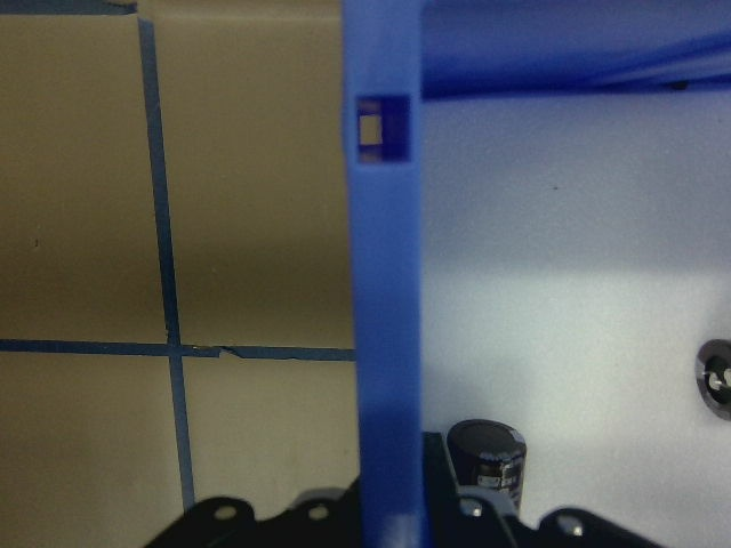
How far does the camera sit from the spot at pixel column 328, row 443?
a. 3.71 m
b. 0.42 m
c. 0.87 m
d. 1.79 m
b.
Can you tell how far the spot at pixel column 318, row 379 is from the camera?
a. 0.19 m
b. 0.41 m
b.
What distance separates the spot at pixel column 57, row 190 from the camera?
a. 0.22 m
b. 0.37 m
b.
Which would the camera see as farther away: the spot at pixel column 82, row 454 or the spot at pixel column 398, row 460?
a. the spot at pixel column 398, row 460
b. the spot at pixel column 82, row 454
b.
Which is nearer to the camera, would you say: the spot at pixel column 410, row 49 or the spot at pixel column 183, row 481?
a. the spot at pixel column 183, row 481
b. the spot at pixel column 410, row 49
b.
